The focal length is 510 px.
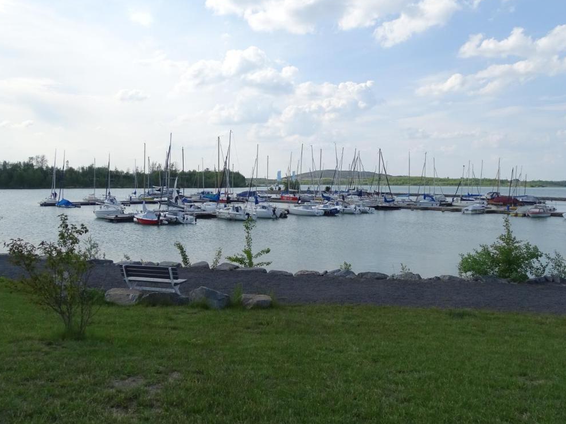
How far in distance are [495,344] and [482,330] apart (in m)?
0.97

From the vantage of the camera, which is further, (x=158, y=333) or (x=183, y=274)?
(x=183, y=274)

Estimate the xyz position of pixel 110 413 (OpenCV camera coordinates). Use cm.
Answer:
(-139, 162, 409)

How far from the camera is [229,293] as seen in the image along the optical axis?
10.9m

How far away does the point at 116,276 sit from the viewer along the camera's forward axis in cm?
1253

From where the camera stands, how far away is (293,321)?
797 centimetres

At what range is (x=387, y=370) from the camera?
5.43 metres

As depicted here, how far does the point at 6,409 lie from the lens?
4.09 meters

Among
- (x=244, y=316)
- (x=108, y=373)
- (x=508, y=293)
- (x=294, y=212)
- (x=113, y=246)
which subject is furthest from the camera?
(x=294, y=212)

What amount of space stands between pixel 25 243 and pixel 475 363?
6.00 metres

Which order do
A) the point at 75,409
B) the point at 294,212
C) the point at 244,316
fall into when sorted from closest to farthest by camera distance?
the point at 75,409
the point at 244,316
the point at 294,212

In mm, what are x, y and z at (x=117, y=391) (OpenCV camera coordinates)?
(-1476, 1597, 4528)

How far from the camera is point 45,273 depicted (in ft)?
20.9

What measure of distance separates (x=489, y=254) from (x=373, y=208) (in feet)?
201

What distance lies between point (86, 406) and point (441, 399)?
3092mm

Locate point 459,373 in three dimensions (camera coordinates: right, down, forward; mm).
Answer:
(1855, 1705, 5406)

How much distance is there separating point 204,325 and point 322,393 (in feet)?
10.6

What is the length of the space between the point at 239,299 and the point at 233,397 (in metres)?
4.58

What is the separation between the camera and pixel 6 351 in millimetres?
5542

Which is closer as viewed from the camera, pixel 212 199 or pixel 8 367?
pixel 8 367

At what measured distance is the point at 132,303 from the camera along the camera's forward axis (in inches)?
353

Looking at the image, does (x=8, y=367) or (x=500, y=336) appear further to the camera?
(x=500, y=336)

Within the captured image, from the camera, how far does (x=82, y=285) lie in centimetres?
679
